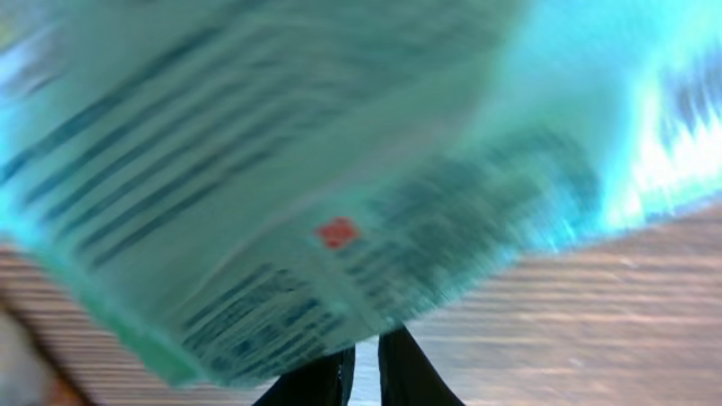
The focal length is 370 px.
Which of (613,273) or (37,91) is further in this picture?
(613,273)

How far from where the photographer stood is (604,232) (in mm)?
86

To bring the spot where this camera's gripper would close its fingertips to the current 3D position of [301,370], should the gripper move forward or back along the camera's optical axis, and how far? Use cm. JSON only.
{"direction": "back", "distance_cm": 3.1}

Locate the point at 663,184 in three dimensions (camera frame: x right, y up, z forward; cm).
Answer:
(6.6, 0.4, 8.0)

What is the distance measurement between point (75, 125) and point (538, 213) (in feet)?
0.30

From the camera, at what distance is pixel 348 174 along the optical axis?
0.07m

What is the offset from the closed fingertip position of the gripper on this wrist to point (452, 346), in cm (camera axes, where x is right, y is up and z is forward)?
(2.7, -0.7, 0.9)

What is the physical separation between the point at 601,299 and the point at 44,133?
0.13 meters

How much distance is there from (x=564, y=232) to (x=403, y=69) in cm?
5.4

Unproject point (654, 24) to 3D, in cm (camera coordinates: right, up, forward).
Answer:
(5.1, 3.1, 6.3)

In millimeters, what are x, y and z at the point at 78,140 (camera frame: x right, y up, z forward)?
(-52, 12, 67)

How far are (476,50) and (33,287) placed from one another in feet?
0.37

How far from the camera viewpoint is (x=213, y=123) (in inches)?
2.62

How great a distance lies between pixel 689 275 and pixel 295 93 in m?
0.11

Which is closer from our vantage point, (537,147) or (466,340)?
(537,147)

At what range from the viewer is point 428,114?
6.7cm

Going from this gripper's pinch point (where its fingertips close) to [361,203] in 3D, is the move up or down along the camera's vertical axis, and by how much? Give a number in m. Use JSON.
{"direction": "up", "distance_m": 0.034}

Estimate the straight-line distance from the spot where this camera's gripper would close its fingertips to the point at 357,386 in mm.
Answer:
28

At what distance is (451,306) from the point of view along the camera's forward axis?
9.7 cm

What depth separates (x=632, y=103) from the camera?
69 mm

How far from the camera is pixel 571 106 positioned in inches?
2.69

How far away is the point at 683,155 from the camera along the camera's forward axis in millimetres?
77

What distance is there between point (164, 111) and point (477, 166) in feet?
0.20

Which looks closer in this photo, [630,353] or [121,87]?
[121,87]

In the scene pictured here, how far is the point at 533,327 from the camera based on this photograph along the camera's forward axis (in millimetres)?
102
